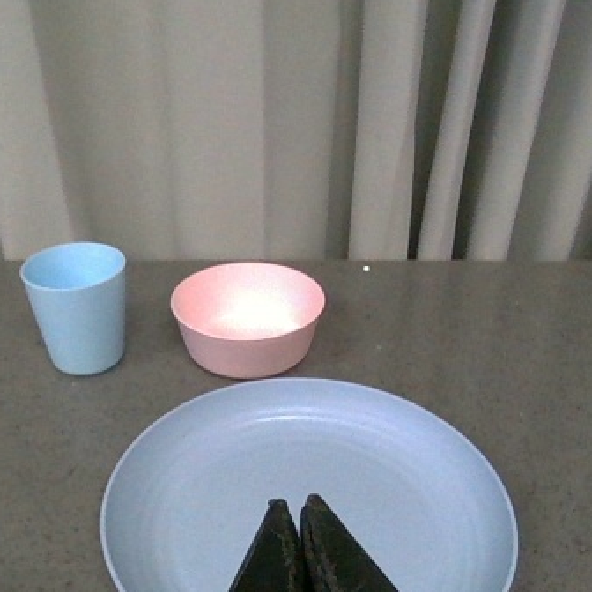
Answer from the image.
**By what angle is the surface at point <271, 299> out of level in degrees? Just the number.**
63

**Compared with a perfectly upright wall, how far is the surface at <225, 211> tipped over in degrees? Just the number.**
6

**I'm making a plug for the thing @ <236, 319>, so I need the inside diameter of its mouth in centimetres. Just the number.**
11.0

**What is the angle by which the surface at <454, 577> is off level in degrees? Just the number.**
14

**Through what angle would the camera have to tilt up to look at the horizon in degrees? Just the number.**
28

